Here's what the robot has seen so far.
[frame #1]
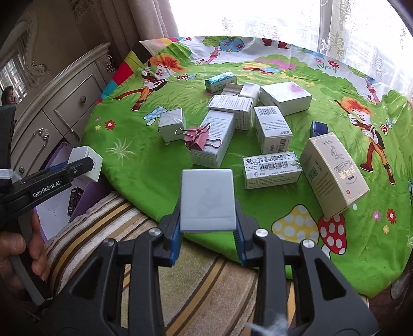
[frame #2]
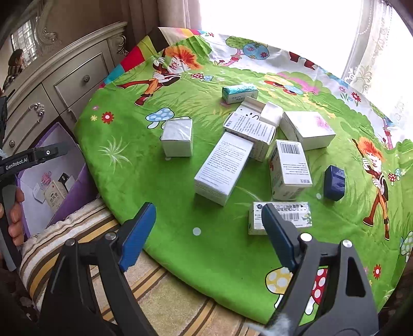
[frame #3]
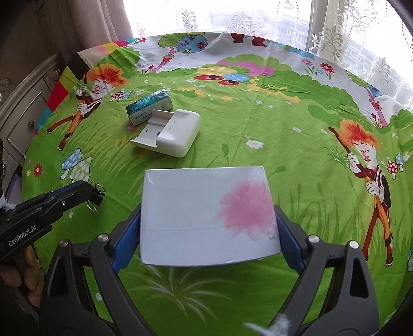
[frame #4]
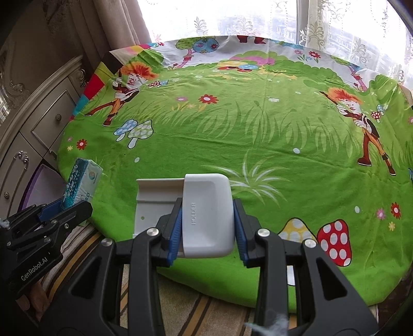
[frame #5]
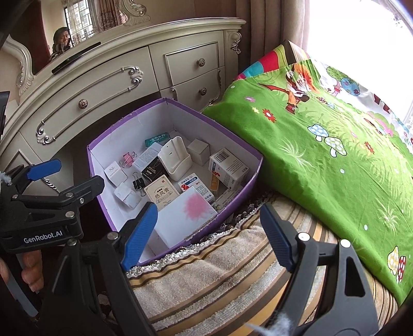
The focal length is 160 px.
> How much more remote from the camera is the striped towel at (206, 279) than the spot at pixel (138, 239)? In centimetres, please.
2.1
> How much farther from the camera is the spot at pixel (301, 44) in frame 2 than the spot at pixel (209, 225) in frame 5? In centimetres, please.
20.4
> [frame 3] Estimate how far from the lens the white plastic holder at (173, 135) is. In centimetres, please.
17.3
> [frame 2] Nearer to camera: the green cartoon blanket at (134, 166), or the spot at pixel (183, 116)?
green cartoon blanket at (134, 166)
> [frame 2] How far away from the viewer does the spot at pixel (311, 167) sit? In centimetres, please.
21.7
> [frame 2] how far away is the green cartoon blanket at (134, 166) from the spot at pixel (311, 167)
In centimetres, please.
27.6
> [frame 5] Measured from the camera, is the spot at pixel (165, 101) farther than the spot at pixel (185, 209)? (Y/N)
Y
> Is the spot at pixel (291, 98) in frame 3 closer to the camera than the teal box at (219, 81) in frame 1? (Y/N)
Y
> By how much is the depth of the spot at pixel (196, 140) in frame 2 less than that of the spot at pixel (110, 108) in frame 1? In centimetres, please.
9.3
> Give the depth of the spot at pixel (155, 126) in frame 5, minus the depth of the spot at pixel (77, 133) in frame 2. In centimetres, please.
16.0
